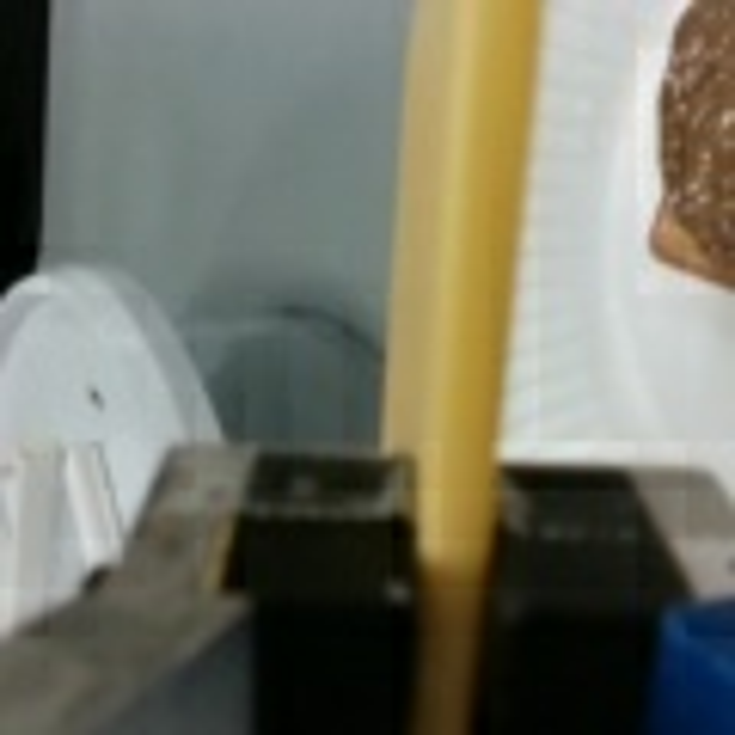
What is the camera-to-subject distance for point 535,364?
23.2 centimetres

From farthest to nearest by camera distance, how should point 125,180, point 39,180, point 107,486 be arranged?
point 39,180, point 125,180, point 107,486

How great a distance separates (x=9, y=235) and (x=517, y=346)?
19.77 inches

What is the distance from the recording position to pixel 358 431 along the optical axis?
0.305 m

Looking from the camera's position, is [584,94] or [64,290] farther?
[64,290]

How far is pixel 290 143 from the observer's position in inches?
13.88

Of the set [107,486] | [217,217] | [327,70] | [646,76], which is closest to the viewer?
[646,76]

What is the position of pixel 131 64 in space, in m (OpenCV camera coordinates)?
(-0.137, -0.171, 0.482)

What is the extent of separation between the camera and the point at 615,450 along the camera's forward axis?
0.219 m

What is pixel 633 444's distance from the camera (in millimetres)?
217

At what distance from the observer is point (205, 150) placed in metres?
0.411

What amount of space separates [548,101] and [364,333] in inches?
4.51

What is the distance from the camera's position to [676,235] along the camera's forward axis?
0.620 feet

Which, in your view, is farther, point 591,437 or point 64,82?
point 64,82

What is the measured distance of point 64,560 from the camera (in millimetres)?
290

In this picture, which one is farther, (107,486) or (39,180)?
(39,180)

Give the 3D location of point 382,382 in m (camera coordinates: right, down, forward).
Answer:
(-0.005, -0.004, 0.302)

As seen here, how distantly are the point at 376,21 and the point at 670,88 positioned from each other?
0.469 feet

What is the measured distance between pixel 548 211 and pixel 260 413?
5.85 inches

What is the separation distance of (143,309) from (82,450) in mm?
50

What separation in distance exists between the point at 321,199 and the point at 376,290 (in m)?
0.048

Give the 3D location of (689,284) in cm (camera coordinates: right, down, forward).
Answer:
(6.6, -2.5, 21.2)

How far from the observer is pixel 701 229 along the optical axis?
18.4cm
